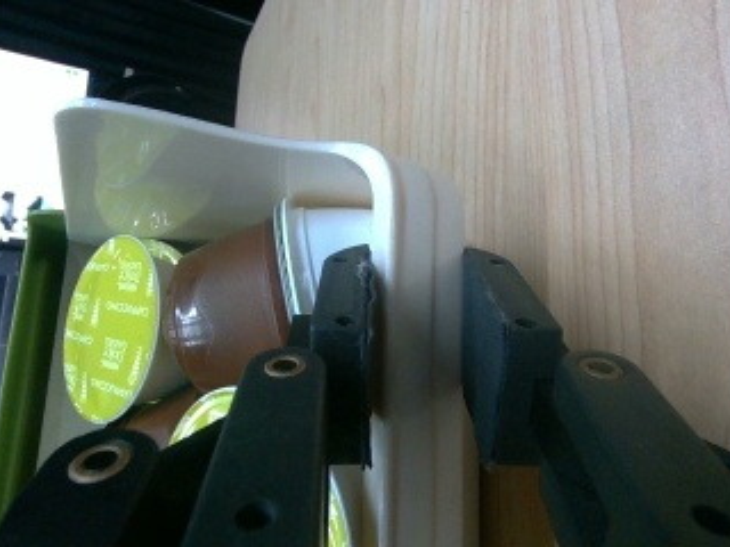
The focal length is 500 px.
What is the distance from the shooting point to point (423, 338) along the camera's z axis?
92 millimetres

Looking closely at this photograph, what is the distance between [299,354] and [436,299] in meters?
0.032

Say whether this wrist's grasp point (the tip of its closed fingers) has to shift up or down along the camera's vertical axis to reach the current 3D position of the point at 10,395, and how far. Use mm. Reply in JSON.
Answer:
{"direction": "down", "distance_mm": 35}

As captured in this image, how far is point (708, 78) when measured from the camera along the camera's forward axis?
0.322ft

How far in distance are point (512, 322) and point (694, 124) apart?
0.064 m

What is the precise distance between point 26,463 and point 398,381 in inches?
6.17

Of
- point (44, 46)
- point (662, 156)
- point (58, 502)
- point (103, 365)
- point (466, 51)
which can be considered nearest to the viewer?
point (58, 502)

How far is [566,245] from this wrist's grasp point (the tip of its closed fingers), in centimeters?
4.5

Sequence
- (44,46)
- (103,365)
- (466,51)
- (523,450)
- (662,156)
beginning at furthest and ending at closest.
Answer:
(44,46) > (466,51) > (103,365) > (662,156) > (523,450)

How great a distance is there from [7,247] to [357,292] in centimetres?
174.0

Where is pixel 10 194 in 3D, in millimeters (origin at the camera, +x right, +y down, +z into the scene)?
(-1093, -243, 1519)

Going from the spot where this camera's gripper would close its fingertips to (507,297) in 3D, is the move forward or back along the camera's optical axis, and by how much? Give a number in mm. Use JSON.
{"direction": "back", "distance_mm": 31}

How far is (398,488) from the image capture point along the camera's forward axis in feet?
0.280

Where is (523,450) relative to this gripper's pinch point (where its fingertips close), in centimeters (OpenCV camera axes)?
(1.5, 2.1, -3.5)

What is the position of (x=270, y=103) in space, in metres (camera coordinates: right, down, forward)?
(-0.081, -0.145, 0.423)

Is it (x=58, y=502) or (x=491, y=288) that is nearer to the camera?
(x=58, y=502)

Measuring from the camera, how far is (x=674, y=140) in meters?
0.103

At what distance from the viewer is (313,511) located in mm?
49

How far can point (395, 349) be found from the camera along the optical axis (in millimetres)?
90

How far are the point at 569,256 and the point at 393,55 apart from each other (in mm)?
142

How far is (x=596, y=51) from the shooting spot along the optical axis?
0.406ft

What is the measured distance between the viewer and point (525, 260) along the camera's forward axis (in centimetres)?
13.7

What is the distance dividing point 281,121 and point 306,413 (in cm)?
35.1

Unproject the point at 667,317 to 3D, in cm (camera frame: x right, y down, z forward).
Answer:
(6.2, 0.9, 10.1)

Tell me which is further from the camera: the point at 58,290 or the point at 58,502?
the point at 58,290

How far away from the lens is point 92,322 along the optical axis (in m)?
0.148

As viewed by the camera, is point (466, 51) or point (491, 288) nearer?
point (491, 288)
